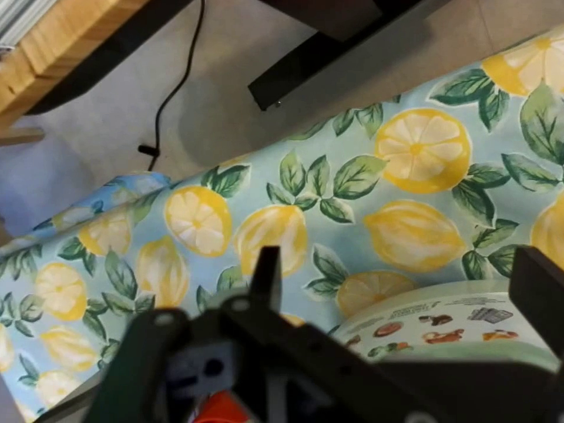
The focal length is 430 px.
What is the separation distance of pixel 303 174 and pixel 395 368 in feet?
1.02

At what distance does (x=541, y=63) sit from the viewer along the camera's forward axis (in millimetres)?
303

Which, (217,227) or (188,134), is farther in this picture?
(188,134)

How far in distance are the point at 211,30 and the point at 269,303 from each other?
46.26 inches

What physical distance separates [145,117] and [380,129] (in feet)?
3.56

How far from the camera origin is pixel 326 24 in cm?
73.9

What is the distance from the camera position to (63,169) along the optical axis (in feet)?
4.78

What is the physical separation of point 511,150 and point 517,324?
0.14 metres

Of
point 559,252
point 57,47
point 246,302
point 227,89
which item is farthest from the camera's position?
point 227,89

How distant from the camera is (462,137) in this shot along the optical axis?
1.102ft

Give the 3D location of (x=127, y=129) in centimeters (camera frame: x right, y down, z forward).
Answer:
(-46.2, -24.7, 134.0)

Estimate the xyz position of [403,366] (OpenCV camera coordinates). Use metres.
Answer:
(0.027, 0.034, 0.093)

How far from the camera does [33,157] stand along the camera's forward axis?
1.49 metres

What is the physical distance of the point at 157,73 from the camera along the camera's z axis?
1258 mm

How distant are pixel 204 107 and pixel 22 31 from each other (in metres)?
0.83

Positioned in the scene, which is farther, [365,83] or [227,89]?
[227,89]

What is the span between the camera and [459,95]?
1.079 feet

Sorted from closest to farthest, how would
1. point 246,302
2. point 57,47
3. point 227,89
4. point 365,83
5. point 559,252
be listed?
point 246,302 < point 559,252 < point 57,47 < point 365,83 < point 227,89

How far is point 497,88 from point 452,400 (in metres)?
0.30

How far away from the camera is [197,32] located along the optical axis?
1.18 metres

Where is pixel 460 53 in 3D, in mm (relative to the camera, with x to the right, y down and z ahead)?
(421, -373, 988)

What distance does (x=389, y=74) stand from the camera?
1.05 meters

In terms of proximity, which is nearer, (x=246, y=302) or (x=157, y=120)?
(x=246, y=302)
